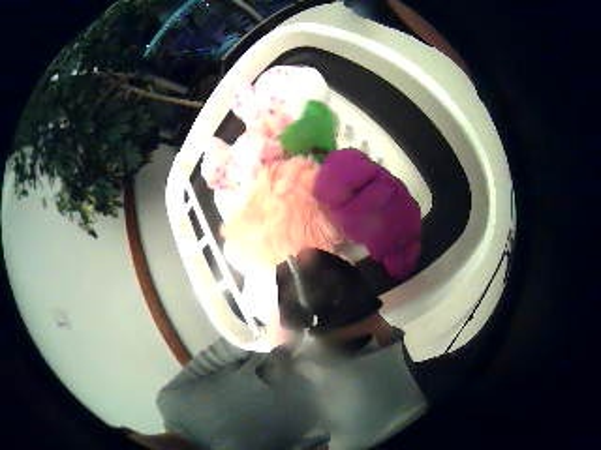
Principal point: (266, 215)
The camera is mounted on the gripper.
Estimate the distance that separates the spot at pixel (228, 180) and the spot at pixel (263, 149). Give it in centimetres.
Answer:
About 4.9cm.
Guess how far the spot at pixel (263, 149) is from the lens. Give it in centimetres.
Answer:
About 11.6cm.
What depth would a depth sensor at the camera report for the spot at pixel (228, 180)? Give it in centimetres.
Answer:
About 14.1cm.
